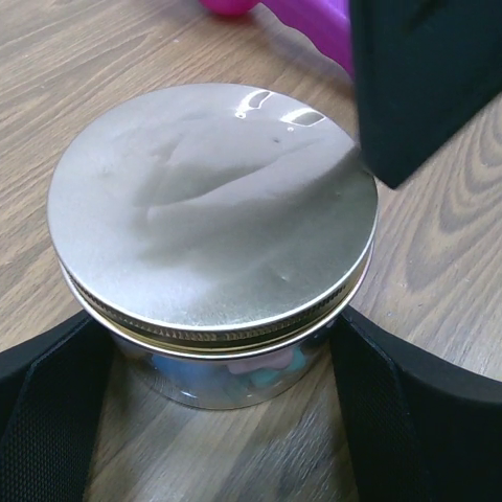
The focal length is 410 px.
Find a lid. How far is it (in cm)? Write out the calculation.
Position in the image: (211, 204)
Opposite edges: (48, 217), (375, 217)
Size in pixels = 375 - 48 = 327 px
Physical size ≈ 7.7 cm
Distance from the camera = focal length · physical size / size in pixels = 410 · 7.7 / 327 = 9.7 cm
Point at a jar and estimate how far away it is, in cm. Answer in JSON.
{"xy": [217, 382], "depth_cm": 10.8}
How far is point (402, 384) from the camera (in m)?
0.081
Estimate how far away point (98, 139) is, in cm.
11.0
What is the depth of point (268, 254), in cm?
9.1
